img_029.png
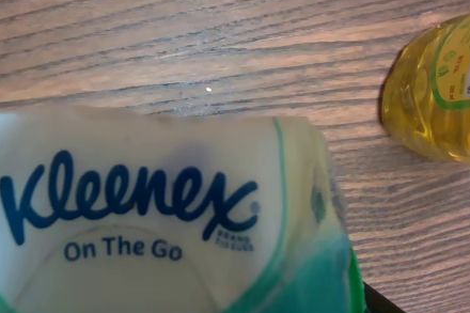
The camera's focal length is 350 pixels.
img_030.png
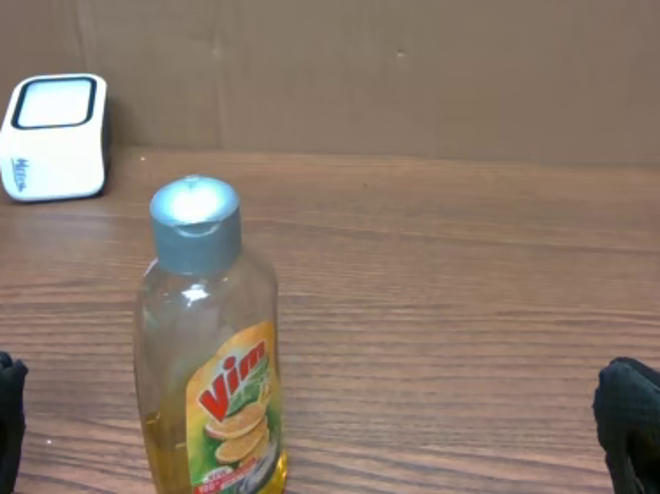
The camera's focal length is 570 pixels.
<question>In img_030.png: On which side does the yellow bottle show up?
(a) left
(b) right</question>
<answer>a</answer>
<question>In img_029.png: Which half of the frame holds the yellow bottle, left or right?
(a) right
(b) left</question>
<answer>a</answer>
